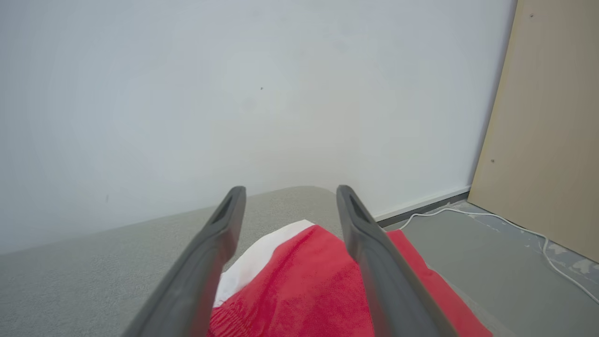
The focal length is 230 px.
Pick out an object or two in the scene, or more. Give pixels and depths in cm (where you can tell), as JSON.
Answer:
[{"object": "white cable", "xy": [546, 241]}, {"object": "beige board", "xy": [548, 131]}, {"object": "white wall", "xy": [234, 93], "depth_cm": 49.4}, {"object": "red cloth", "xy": [308, 281]}]

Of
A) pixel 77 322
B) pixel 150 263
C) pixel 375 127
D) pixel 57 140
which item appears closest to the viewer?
pixel 77 322

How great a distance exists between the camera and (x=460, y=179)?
0.903 meters

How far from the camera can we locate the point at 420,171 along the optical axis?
0.798 meters

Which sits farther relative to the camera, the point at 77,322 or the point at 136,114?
the point at 136,114

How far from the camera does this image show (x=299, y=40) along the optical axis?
0.506 m

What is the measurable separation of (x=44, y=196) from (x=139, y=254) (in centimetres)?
33.7

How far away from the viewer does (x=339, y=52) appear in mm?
548

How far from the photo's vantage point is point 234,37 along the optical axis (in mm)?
458

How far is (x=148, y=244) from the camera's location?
1.004ft

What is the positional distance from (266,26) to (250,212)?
381 millimetres

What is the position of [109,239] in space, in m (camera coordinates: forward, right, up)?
(0.319, -0.274, -0.105)

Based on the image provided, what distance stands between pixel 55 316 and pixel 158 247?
11.5cm

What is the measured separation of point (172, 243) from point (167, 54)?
1.147ft

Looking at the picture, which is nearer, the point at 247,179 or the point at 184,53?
the point at 184,53

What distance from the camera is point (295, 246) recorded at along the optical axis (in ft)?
0.668

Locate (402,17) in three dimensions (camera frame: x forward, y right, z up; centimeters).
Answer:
(57.6, 26.7, 38.5)

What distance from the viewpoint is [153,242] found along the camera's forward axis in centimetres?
30.9
